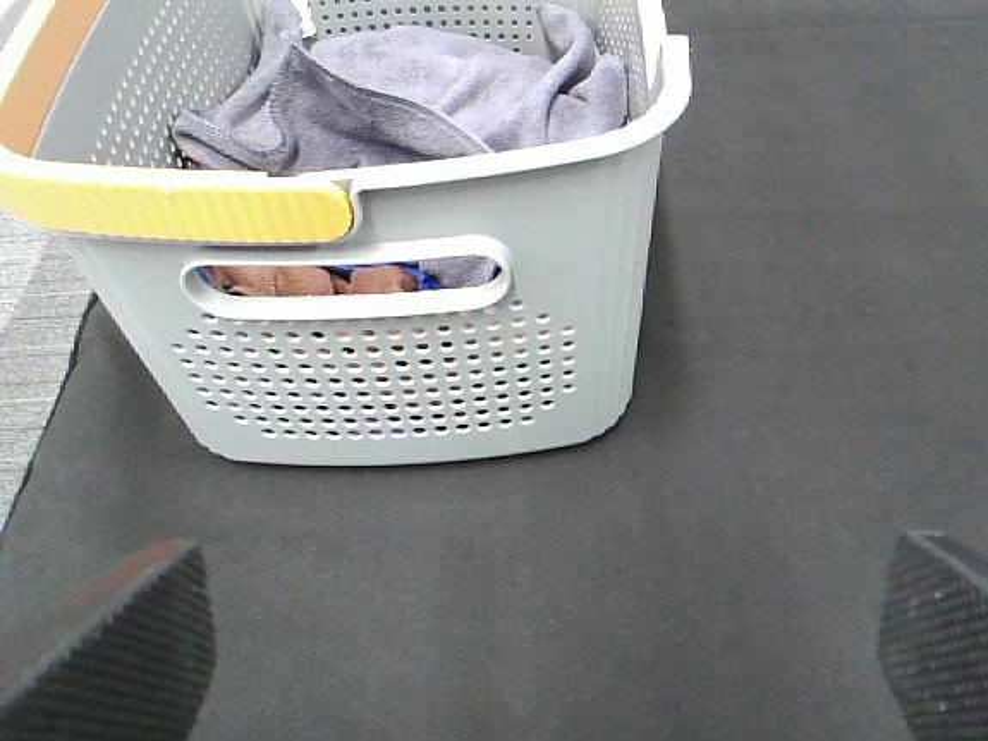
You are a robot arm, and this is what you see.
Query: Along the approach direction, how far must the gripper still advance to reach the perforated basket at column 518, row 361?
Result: 9.6 in
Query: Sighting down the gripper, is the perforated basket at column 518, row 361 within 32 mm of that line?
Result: no
